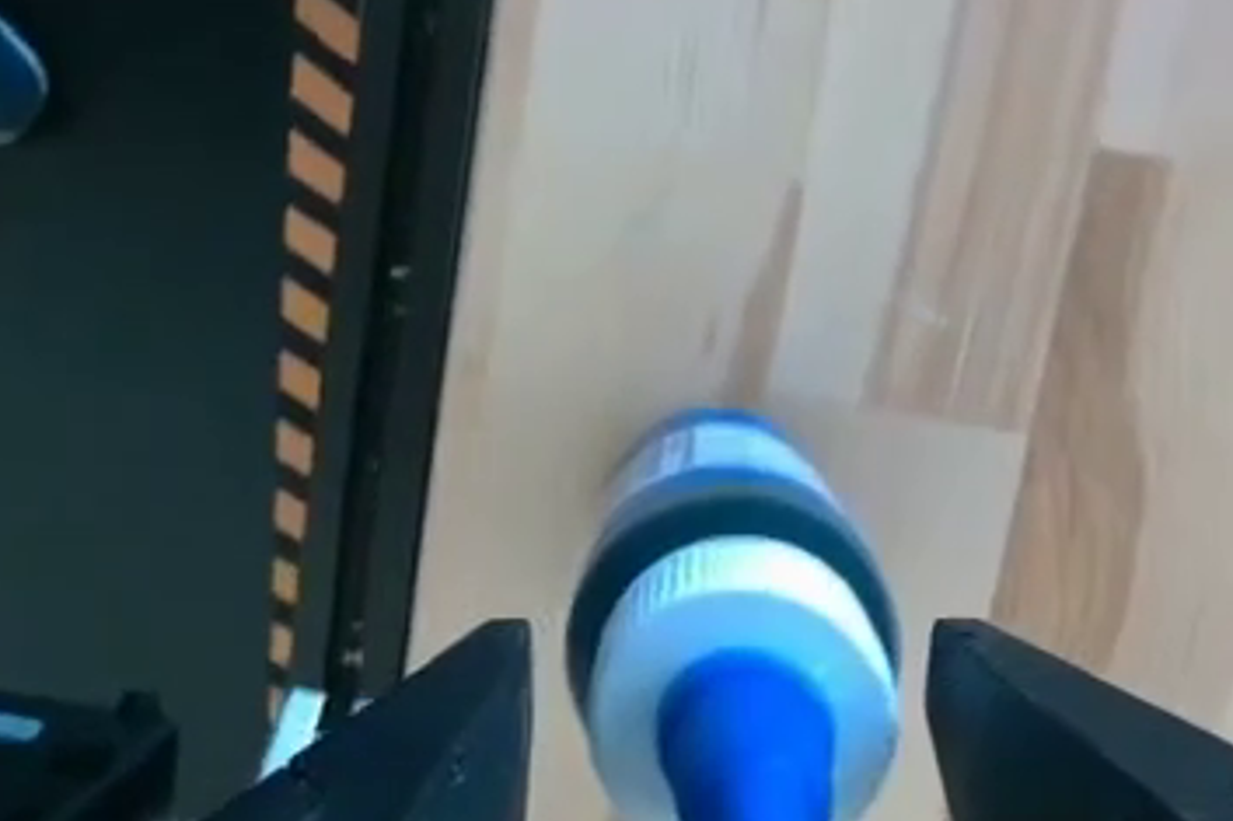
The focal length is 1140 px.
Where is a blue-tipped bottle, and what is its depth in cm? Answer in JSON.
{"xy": [735, 651], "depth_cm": 9.6}
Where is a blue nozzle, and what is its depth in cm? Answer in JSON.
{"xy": [749, 738], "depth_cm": 8.7}
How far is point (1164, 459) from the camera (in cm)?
18.3
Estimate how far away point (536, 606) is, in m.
0.19
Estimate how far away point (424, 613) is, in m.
0.19
